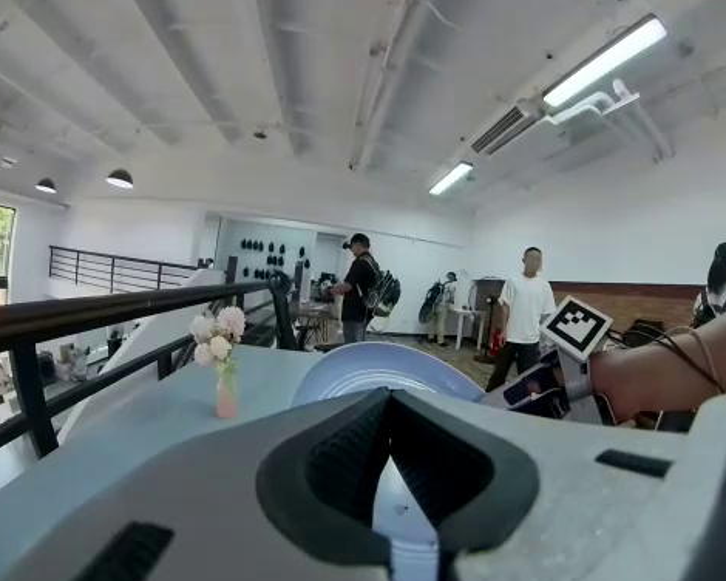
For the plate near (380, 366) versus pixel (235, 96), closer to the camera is the plate near (380, 366).
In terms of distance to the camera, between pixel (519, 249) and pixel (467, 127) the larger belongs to pixel (519, 249).
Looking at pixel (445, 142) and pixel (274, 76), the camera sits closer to pixel (274, 76).
